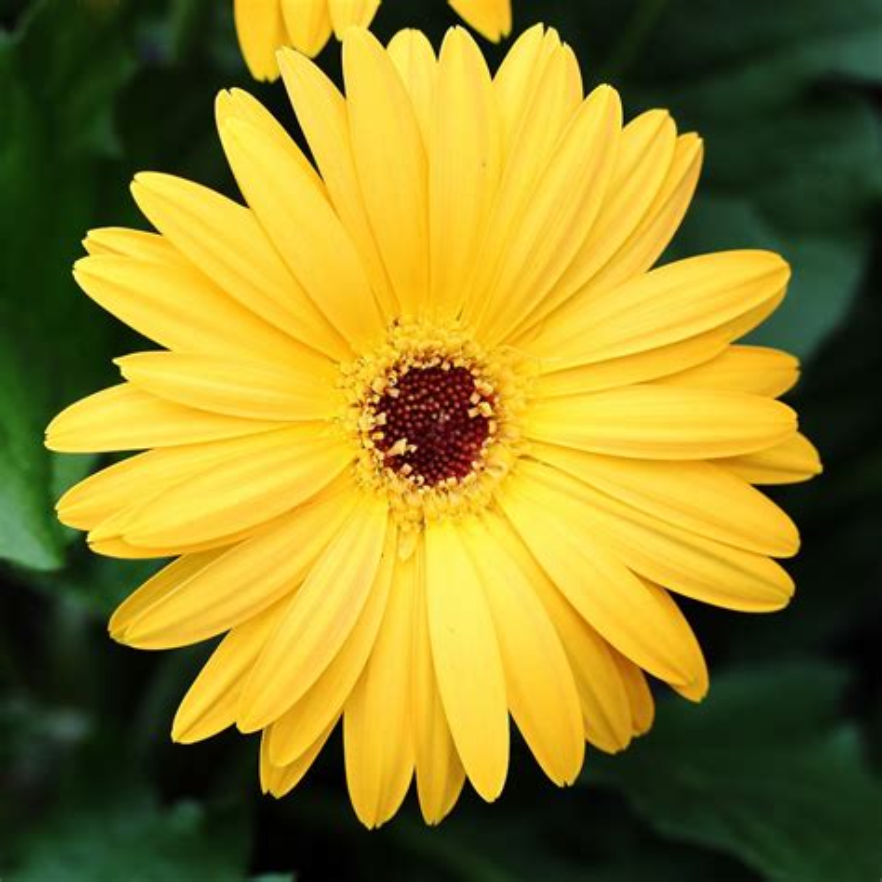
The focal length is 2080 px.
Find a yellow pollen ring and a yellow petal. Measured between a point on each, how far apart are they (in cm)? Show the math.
Yellow pollen ring: at (456, 443), depth ≈ 28.4 cm
Yellow petal: at (523, 162), depth ≈ 24.7 cm
Difference across the image ≈ 3.4 cm
Depth difference = 28.4 - 24.7 = 3.7 cm
Distance = √(difference across the image² + depth difference²) = √(3.4² + 3.7²) = 5.0 cm
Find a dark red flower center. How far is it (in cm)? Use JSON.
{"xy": [434, 425], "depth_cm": 28.6}
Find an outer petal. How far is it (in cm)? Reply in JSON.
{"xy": [387, 706], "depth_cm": 24.7}
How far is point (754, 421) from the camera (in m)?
0.246
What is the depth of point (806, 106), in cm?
33.6
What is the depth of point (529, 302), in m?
0.260
